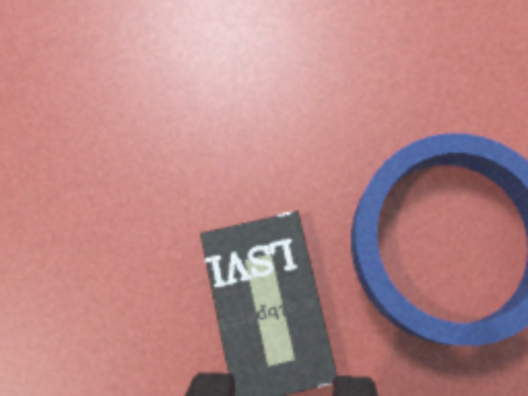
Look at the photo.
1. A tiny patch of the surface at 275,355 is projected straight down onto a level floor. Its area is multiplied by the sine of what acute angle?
~90°
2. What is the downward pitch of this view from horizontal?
~78°
